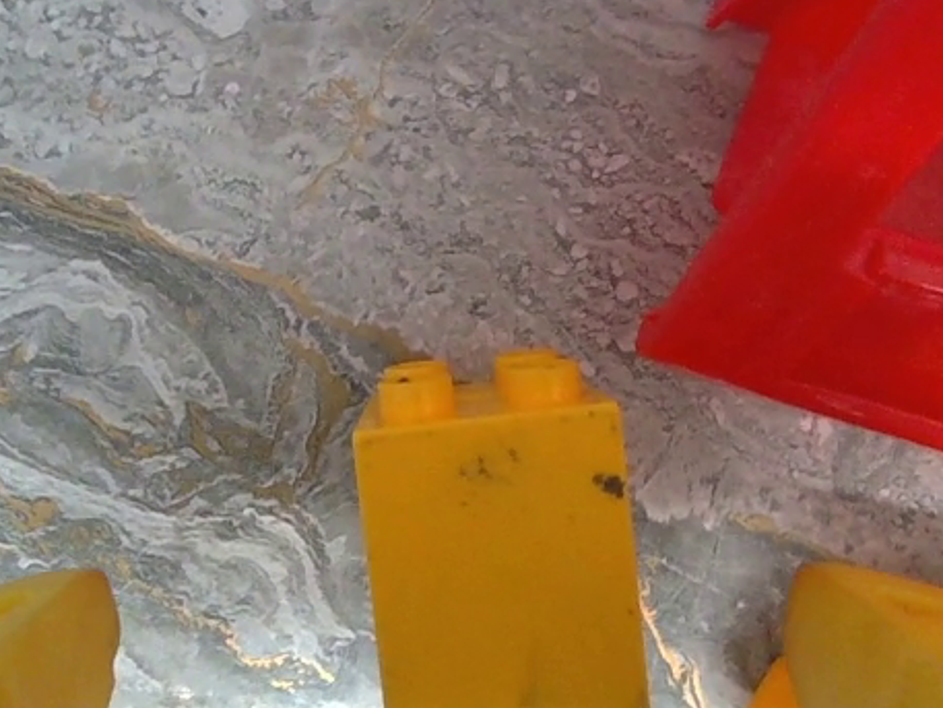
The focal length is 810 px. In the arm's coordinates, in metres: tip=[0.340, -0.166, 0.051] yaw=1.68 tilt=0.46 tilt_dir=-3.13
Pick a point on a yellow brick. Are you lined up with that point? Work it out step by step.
Yellow brick: at (498, 568)
Where the gripper would land: (445, 606)
Error right in the image ≈ 0.007 m
Error up in the image ≈ 0.004 m
Image right, in the arm's axes = (cos(yaw), sin(yaw)) = (cos(1.68), sin(1.68)) = (-0.109, 0.994)
Image up, in the arm's axes = (-sin(yaw), cos(yaw)) = (-0.994, -0.109)
Move = error right × image right + error up × image up = 0.007 × (-0.109, 0.994) + 0.004 × (-0.994, -0.109) = (-0.005, 0.007) m
New position = tip + move = (0.340, -0.166) + (-0.005, 0.007) = (0.335, -0.159) m
Distance to move = √((-0.005)² + 0.007²) = 0.009 m
Lined up (within 0.02 m)? 0.009 < 0.02, so yes
